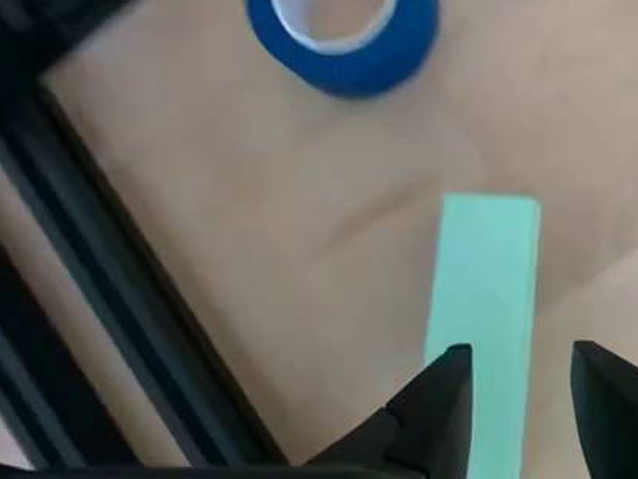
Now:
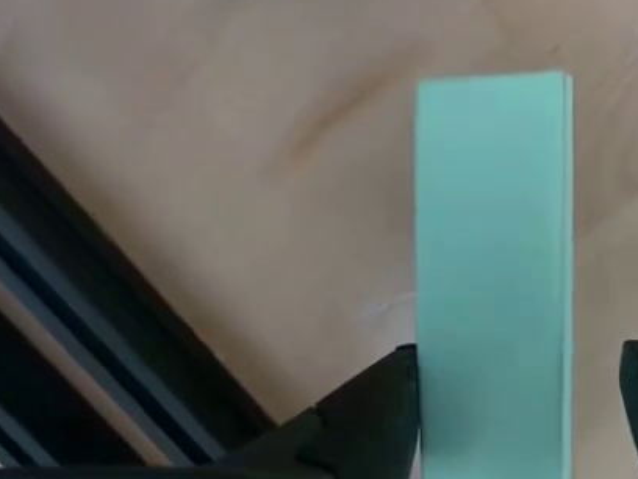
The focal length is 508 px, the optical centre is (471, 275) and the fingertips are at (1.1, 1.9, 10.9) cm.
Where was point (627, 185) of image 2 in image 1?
[570, 279]
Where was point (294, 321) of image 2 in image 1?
[317, 370]
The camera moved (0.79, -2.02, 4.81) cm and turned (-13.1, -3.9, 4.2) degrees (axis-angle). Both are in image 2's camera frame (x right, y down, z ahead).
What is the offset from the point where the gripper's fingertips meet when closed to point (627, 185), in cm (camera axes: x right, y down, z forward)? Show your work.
In image 1: (570, 279)
Lens distortion: small
Without the rotation = (570, 279) rotated by (13.1, 3.9, -4.2) degrees = (605, 151)
Shift in y = 151 - 185 = -34 px
Pixels from centre = 151 - 275 = -124 px
Depth = (focal length * move down - pixels from centre * move ahead) / shift = (508 * (-2.02) - (-124) * 4.81) / (-34) = (-1026.16 - (-596.44)) / (-34) = -429.72 / (-34) = 12.6 cm
Right of the camera = (x - centre x) * depth / focal length = (627 - 471) * 12.6 / 508 = 3.9 cm
Down from the camera = (y - centre y) * depth / focal length = (185 - 275) * 12.6 / 508 = -2.2 cm
From the fingertips = (right, down, depth) - fingertips = (3.9, -2.2, 12.6) - (1.1, 1.9, 10.9) = (2.8, -4.1, 1.7) cm
If I closed now, would that point be between the fingertips? no
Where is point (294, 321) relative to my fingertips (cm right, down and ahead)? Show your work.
In image 1: (317, 370)
Lens distortion: small
Without the rotation = (317, 370) rotated by (13.1, 3.9, -4.2) degrees = (359, 262)
Shift in x = 359 - 294 = 65 px
Pixels from centre = 359 - 471 = -112 px
Depth = (focal length * move right - pixels from centre * move ahead) / shift = (508 * 0.79 - (-112) * 4.81) / 65 = (401.32 - (-538.72)) / 65 = 940.04 / 65 = 14.5 cm
Right of the camera = (x - centre x) * depth / focal length = (294 - 471) * 14.5 / 508 = -5.1 cm
Down from the camera = (y - centre y) * depth / focal length = (321 - 275) * 14.5 / 508 = 1.3 cm
From the fingertips = (right, down, depth) - fingertips = (-5.1, 1.3, 14.5) - (1.1, 1.9, 10.9) = (-6.2, -0.6, 3.6) cm
If I closed now, would that point be between the fingertips? no
